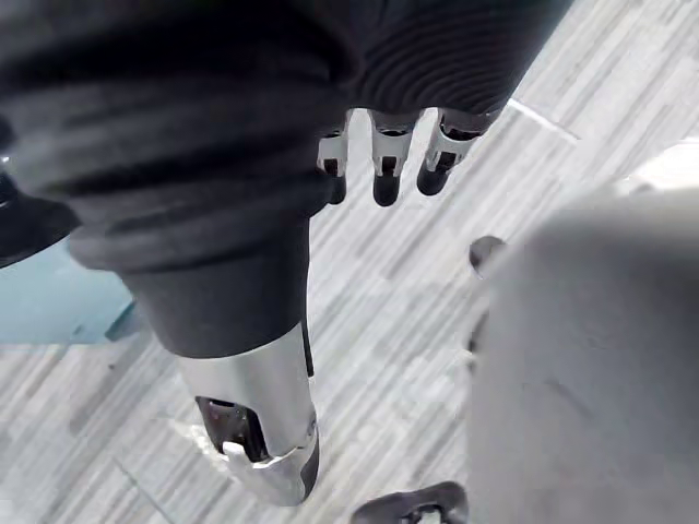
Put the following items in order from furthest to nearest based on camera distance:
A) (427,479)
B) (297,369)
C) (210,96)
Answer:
(427,479)
(297,369)
(210,96)

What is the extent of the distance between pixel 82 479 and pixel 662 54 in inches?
49.15

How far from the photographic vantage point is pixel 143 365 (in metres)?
0.603

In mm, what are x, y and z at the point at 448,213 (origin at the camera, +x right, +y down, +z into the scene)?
(184, -105, 560)

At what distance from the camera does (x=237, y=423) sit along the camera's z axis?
0.078 m

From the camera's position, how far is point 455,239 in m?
0.549

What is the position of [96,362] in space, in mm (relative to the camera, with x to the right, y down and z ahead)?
(-461, 166, 619)

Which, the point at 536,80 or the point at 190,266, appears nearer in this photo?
the point at 190,266

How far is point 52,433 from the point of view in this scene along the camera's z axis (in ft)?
1.990

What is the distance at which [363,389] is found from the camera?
0.533 m

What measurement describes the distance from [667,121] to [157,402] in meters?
0.976

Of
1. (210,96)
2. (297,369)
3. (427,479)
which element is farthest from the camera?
(427,479)

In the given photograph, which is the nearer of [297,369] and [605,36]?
[297,369]

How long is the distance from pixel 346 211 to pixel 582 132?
40.9cm

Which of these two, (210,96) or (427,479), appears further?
(427,479)

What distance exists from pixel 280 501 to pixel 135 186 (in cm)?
10.5

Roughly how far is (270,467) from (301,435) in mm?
12

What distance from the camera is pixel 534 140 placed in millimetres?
552

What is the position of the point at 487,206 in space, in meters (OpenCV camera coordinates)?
(0.246, -0.114, 0.548)

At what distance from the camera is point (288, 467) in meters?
0.093

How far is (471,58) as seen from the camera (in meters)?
0.065

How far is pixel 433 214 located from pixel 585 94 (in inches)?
12.75

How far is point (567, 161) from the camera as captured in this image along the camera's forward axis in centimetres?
53.5
